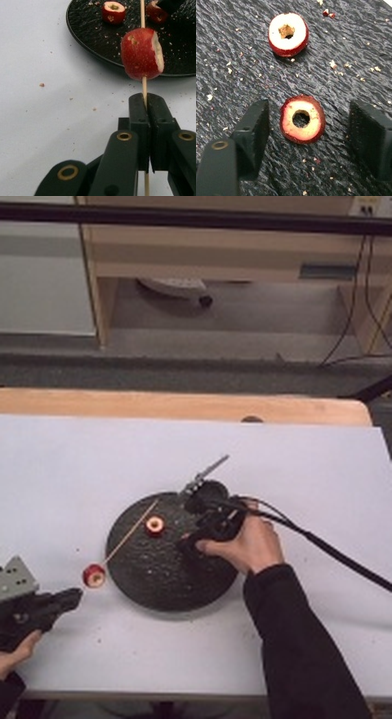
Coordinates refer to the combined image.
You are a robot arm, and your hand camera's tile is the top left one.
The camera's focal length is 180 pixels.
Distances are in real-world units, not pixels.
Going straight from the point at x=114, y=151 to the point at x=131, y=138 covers 1 cm.
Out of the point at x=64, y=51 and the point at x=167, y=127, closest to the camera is the point at x=167, y=127.
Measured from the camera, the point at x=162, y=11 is 21 cm away.
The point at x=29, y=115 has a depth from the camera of 16 cm.
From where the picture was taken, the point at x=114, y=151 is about 6 cm away.
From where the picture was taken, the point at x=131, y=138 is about 7 cm away.
